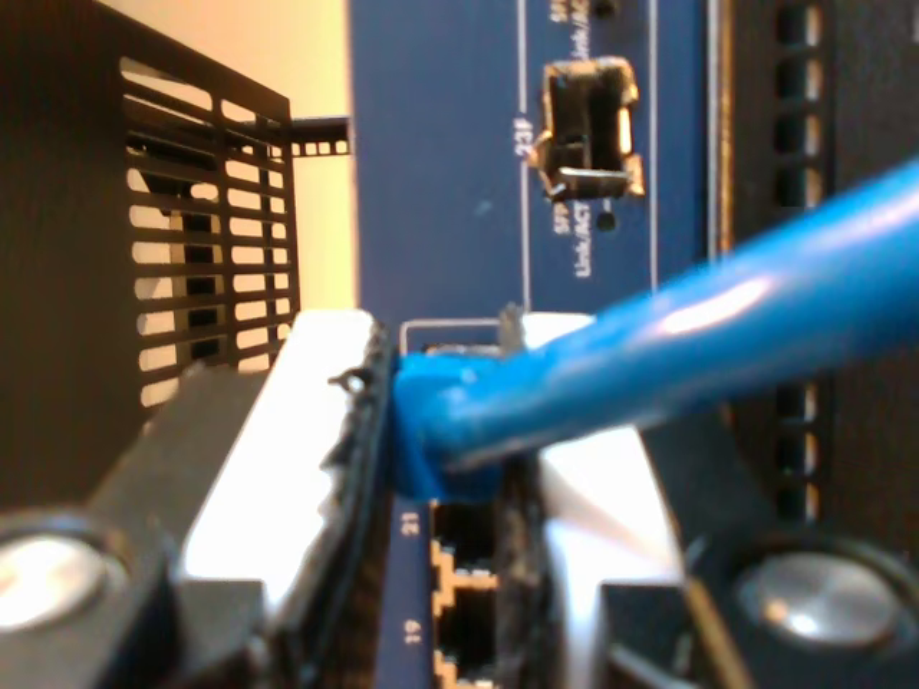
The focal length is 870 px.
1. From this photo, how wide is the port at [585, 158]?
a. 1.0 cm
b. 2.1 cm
a
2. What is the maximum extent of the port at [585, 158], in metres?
0.016 m.
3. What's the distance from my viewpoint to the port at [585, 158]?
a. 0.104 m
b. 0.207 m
a
